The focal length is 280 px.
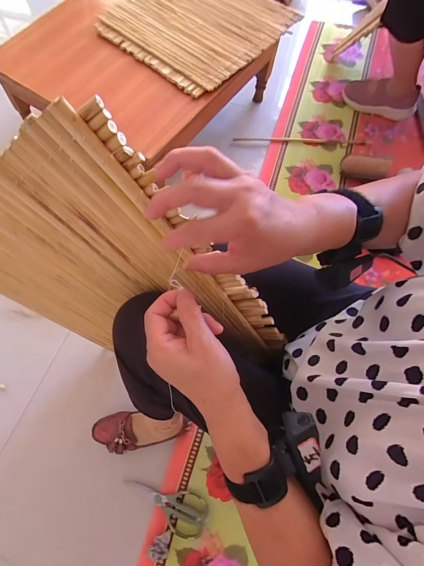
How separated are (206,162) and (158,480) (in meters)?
0.717

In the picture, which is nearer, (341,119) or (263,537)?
(263,537)

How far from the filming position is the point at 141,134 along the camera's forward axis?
79.7 centimetres

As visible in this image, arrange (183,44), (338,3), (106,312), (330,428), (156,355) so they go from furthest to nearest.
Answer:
(338,3)
(183,44)
(106,312)
(330,428)
(156,355)

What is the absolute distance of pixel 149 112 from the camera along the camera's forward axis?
822 millimetres

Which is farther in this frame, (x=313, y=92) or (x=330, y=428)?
(x=313, y=92)

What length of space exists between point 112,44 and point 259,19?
17.72 inches

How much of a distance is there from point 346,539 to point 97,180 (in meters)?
0.384

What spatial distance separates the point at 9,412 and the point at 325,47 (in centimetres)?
175.9

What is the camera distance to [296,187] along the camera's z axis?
104.9 centimetres

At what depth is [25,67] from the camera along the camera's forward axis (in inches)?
32.23

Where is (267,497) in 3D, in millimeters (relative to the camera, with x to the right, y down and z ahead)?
(49, 194, 238)

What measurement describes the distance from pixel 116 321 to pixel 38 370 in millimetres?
523

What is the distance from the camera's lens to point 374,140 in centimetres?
114.9

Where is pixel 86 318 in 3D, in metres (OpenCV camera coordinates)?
(-0.270, 0.079, 0.561)

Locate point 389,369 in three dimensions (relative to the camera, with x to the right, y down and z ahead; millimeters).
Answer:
(156, 81, 266)

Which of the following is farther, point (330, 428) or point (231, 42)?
point (231, 42)

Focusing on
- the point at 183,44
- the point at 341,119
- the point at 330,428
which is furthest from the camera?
the point at 341,119

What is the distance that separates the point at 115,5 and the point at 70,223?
101.9cm

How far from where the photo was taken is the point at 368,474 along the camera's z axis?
0.764 ft

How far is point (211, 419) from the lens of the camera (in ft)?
0.800

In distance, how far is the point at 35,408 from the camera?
0.665m

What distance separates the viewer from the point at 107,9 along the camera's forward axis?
0.938 meters
